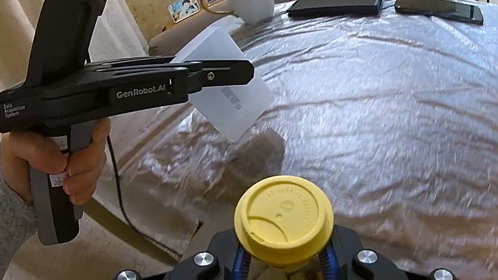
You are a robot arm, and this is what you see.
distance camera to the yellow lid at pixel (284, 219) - 3.3 inches.
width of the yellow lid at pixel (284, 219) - 1.3 inches.
